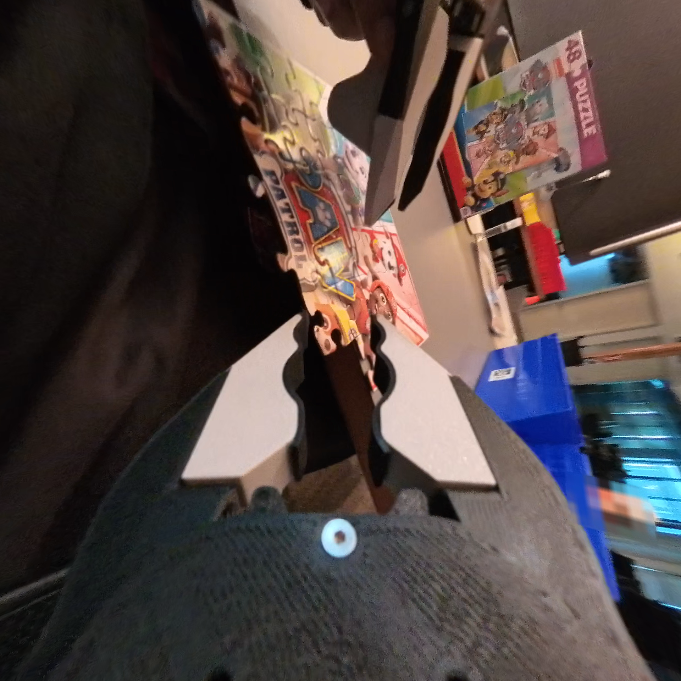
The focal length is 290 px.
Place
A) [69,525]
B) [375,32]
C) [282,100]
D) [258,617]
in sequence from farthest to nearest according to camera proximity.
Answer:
[282,100] > [375,32] > [69,525] > [258,617]

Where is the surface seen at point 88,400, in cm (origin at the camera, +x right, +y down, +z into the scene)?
(-10.9, 2.6, 12.4)

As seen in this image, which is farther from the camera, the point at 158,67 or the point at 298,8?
the point at 298,8

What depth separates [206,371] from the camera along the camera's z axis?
17.7 centimetres

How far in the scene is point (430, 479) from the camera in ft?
0.21

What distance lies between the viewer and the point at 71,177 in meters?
0.09

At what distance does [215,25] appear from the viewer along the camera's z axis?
0.15 meters

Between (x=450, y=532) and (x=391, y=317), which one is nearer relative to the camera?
(x=450, y=532)

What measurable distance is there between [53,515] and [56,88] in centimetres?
15.3

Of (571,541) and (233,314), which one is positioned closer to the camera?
(571,541)

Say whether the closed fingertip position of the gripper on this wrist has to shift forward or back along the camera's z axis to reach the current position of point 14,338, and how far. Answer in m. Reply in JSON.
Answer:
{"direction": "back", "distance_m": 0.060}

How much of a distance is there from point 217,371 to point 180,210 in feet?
0.35

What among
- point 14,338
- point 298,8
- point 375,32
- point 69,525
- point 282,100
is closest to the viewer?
point 14,338

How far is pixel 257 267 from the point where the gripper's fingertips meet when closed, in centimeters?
11.3

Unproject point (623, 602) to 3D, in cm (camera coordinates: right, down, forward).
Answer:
(147.2, 136.7, 148.9)

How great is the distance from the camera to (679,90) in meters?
0.44

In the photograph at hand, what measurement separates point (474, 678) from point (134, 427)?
158 mm

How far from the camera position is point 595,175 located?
48.0cm

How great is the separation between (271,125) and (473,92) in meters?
0.46

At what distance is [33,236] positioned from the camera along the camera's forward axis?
83 millimetres

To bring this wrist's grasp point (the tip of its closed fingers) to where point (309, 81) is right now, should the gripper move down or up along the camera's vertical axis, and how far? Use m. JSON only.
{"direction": "up", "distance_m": 0.176}

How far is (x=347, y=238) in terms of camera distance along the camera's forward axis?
0.21m

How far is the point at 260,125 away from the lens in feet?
0.52

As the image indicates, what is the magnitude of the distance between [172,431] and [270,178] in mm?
140

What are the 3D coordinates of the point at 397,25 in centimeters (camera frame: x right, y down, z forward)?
(2.5, -13.6, 12.3)

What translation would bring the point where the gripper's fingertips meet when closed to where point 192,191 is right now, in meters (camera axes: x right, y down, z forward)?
(-0.103, -0.089, 0.046)

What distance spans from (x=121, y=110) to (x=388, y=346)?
0.14 metres
